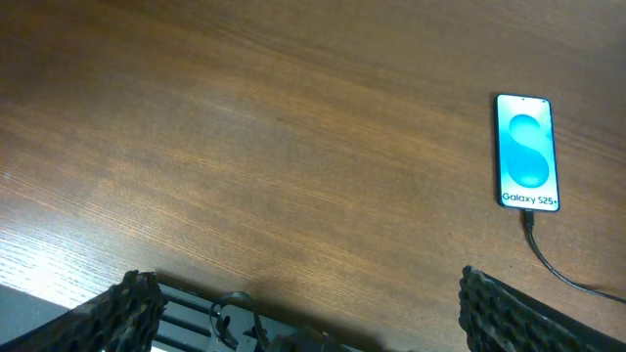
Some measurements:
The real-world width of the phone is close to 7.9 centimeters.
